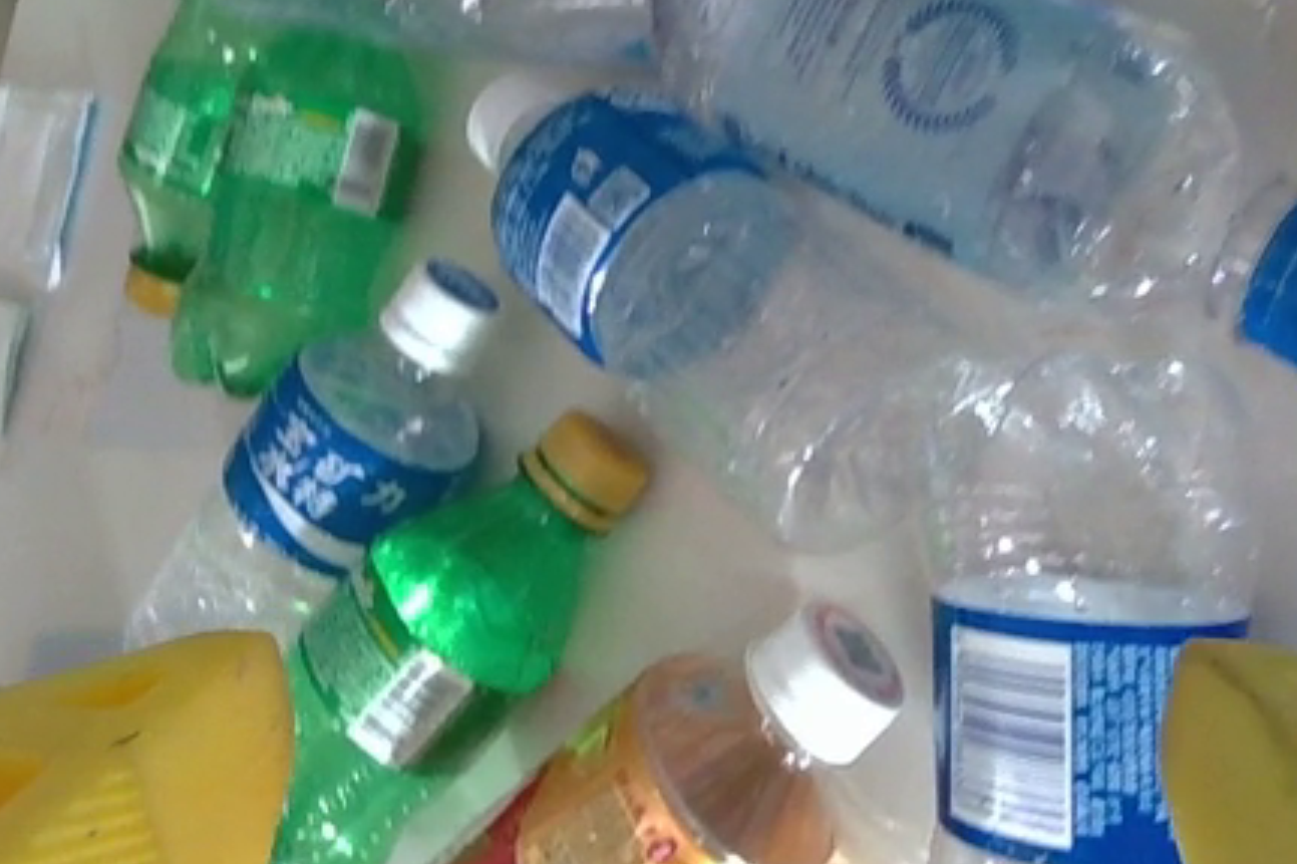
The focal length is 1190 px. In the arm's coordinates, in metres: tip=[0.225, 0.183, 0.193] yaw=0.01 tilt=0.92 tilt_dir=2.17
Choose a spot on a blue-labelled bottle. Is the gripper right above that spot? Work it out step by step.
Blue-labelled bottle: pixel (1078, 693)
Where the gripper would land: (1172, 640)
Offset right in the picture: about -0.015 m
Offset up in the picture: about -0.010 m
Picture right, in the arm's axes = (cos(yaw), sin(yaw)) = (cos(0.01), sin(0.01)) = (1.000, 0.010)
Picture up, in the arm's axes = (-sin(yaw), cos(yaw)) = (-0.010, 1.000)
Move = offset right * picture right + offset up * picture up = -0.015 * (1.000, 0.010) + (-0.010) * (-0.010, 1.000) = (-0.015, -0.010) m
New position = tip + move = (0.225, 0.183) + (-0.015, -0.010) = (0.210, 0.173) m
Distance to move = sqrt((-0.015)^2 + (-0.010)^2) = 0.018 m
Lined up (within 0.02 m)? 0.018 < 0.02, so yes
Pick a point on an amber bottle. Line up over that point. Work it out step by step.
Amber bottle: pixel (687, 814)
Where the gripper would land: (1172, 640)
Offset right in the picture: about -0.099 m
Offset up in the picture: about -0.038 m
Picture right, in the arm's axes = (cos(yaw), sin(yaw)) = (cos(0.01), sin(0.01)) = (1.000, 0.010)
Picture up, in the arm's axes = (-sin(yaw), cos(yaw)) = (-0.010, 1.000)
Move = offset right * picture right + offset up * picture up = -0.099 * (1.000, 0.010) + (-0.038) * (-0.010, 1.000) = (-0.099, -0.039) m
New position = tip + move = (0.225, 0.183) + (-0.099, -0.039) = (0.126, 0.144) m
Distance to move = sqrt((-0.099)^2 + (-0.039)^2) = 0.106 m
Lined up already (within 0.02 m)? 0.106 >= 0.02, so no
